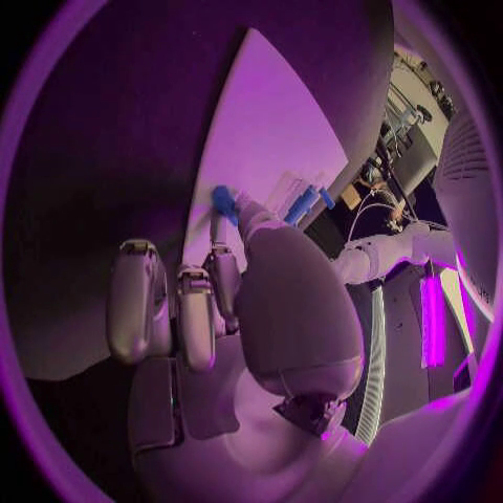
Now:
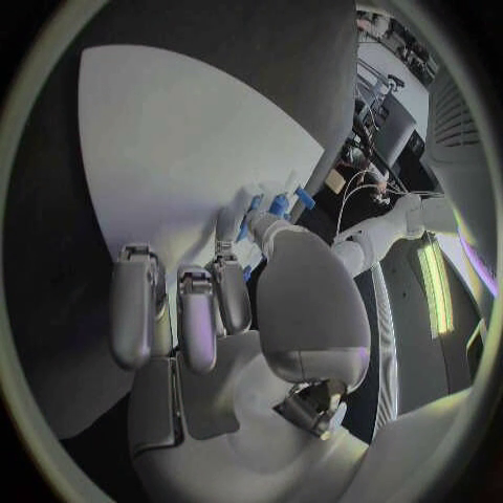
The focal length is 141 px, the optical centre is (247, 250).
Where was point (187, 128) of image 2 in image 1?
[277, 112]
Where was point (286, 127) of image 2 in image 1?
[327, 134]
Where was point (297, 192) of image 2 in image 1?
[320, 191]
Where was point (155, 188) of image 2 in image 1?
[247, 142]
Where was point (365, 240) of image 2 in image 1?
[373, 251]
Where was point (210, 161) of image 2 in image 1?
[280, 141]
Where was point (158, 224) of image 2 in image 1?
[236, 171]
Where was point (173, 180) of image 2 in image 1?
[258, 143]
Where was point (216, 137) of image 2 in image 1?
[288, 126]
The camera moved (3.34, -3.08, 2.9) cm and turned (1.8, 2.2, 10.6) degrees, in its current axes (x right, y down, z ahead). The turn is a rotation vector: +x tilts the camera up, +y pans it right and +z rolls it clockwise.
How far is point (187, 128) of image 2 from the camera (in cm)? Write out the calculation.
In image 1: (277, 112)
Lens distortion: too large to triangulate
Depth ≈ 5.5 cm
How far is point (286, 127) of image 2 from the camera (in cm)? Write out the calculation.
In image 1: (327, 134)
Lens distortion: too large to triangulate
Depth ≈ 11.5 cm
